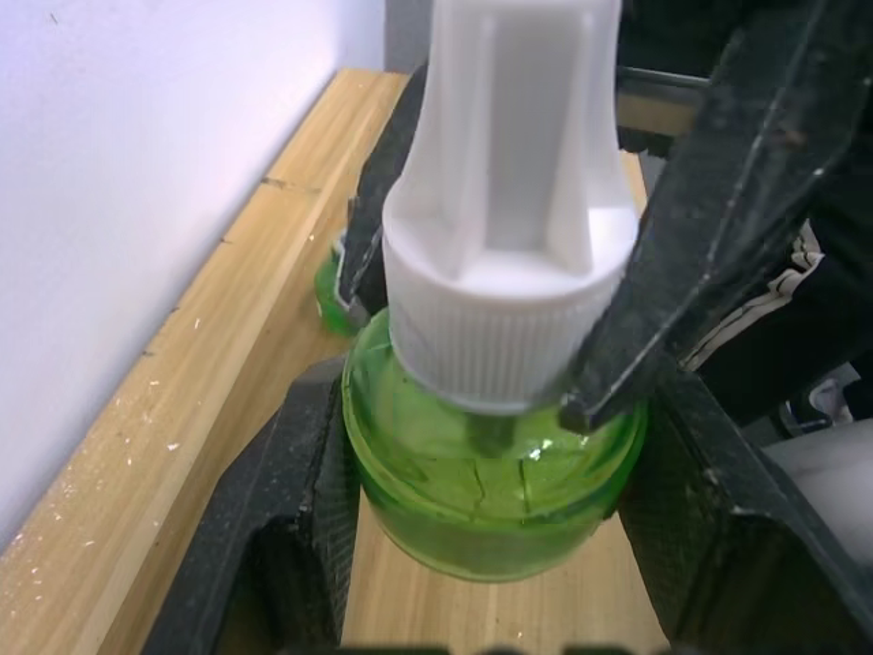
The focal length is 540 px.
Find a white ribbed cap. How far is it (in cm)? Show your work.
Pixel: (510, 221)
Endpoints: (385, 207), (633, 207)
Apparent span = 633 - 385 = 248 px
Real span: about 2.6 cm
Depth = focal length * real span / apparent span = 540 * 2.6 / 248 = 5.7 cm
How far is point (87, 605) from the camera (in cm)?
20.8
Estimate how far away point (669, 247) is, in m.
0.061
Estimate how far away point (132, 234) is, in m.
0.277
